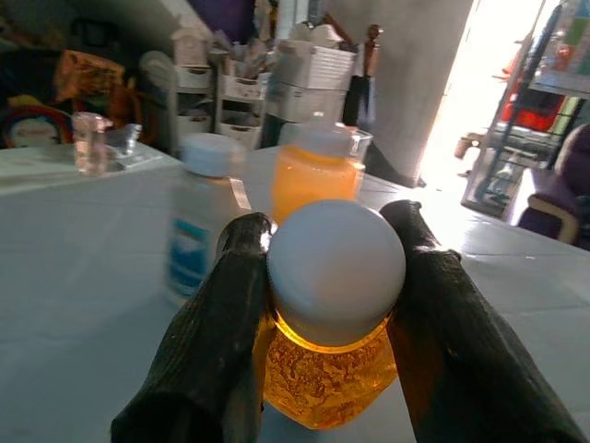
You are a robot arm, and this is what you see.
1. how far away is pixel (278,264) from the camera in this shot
7.6 centimeters
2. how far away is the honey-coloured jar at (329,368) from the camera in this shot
9.6 centimeters
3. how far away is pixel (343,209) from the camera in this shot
8.1 centimeters
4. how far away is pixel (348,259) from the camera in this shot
7.3 centimeters
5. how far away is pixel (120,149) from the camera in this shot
140.0 centimeters
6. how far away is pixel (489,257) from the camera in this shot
48.3 centimeters
